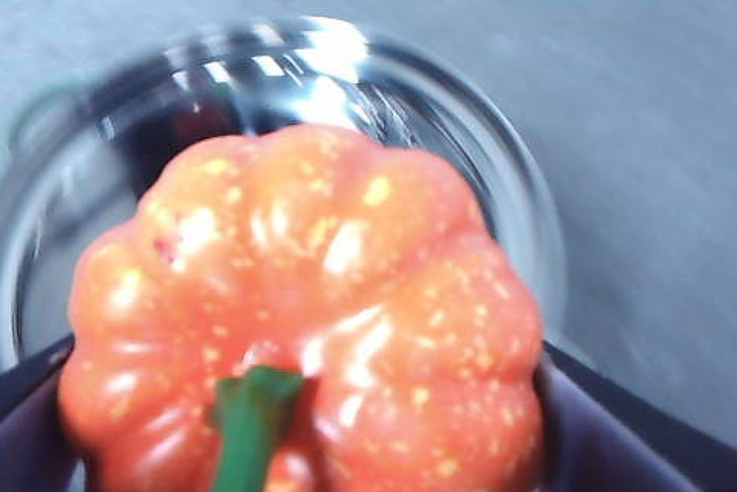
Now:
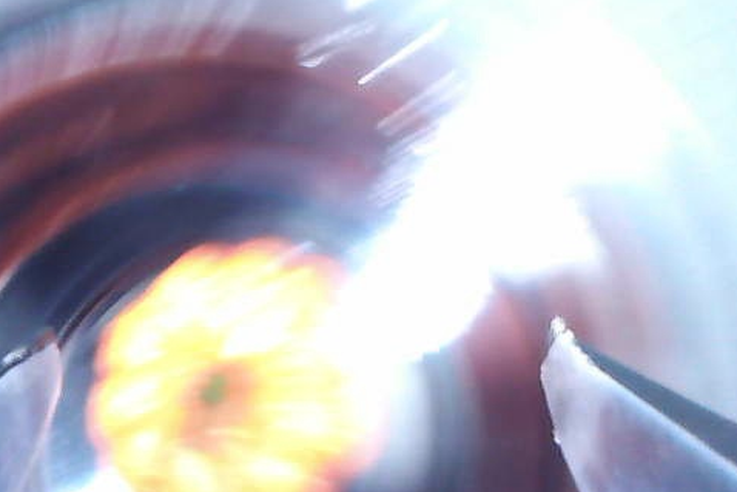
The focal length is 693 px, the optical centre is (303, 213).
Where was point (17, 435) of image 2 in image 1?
on the gripper
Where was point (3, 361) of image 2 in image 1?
on the gripper
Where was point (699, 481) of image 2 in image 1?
on the gripper
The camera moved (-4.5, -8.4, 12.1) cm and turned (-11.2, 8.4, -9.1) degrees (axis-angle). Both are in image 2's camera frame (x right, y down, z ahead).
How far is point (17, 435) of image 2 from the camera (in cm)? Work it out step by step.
In image 1: it moves with the camera, so can't triangulate
Estimated depth ≈ 11.1 cm
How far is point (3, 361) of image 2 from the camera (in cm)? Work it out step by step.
In image 1: it moves with the camera, so can't triangulate
Estimated depth ≈ 11.6 cm
